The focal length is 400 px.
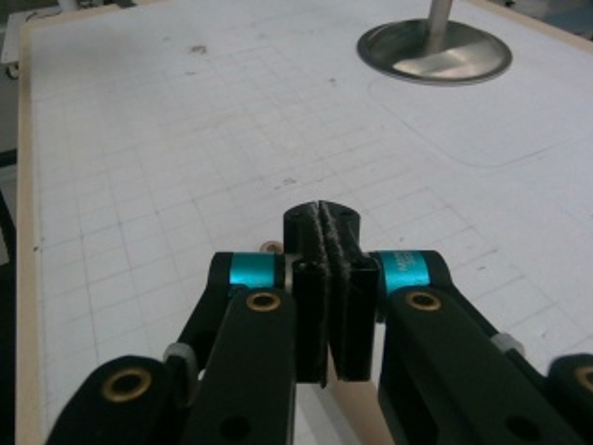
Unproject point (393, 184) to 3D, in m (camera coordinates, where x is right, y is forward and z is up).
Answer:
(0.064, 0.270, 0.025)

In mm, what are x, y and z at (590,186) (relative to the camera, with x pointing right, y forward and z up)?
(189, 268, 23)

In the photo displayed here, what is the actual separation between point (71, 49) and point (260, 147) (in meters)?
0.296

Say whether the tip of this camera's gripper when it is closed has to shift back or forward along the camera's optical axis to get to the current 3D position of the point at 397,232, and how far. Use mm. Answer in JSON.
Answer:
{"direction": "forward", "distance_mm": 128}

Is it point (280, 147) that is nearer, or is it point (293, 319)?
point (293, 319)

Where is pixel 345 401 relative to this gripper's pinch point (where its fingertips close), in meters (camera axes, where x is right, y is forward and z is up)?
(0.018, 0.061, -0.070)

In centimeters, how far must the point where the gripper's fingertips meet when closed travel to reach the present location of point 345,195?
15.5

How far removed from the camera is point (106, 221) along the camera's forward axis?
0.820 ft

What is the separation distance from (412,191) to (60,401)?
8.88 inches

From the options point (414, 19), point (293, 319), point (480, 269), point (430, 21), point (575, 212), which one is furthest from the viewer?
point (414, 19)

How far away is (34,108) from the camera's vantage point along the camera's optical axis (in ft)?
1.139

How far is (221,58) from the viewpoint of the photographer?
40.9 cm

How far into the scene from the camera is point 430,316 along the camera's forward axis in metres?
0.066

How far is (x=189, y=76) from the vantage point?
38.0 cm

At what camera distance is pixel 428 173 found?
278 mm

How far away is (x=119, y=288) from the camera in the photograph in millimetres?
215

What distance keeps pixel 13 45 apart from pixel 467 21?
2149 mm

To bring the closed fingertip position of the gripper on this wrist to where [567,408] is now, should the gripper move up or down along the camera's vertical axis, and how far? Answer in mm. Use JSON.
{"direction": "down", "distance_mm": 19}

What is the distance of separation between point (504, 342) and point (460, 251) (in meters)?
0.172

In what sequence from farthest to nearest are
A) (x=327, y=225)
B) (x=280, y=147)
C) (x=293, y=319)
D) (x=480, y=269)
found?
(x=280, y=147), (x=480, y=269), (x=327, y=225), (x=293, y=319)

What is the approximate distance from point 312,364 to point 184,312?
14.2 centimetres

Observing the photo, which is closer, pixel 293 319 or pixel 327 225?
pixel 293 319

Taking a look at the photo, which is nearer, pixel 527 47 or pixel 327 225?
pixel 327 225

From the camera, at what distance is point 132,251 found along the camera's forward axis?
0.762 feet

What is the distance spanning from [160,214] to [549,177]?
256 millimetres

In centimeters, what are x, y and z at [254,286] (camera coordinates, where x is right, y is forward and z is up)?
(-0.8, 8.0, -1.3)

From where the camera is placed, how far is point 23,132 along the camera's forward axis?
323 millimetres
